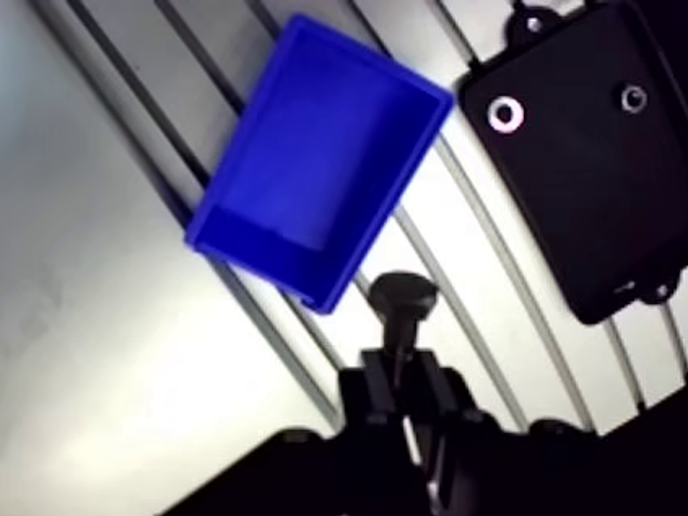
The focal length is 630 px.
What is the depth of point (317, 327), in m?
0.47
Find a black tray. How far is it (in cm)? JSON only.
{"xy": [592, 161], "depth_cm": 39.4}
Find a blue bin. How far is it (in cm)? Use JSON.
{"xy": [317, 153], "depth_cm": 41.6}
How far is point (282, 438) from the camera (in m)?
0.13
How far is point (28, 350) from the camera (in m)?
0.48
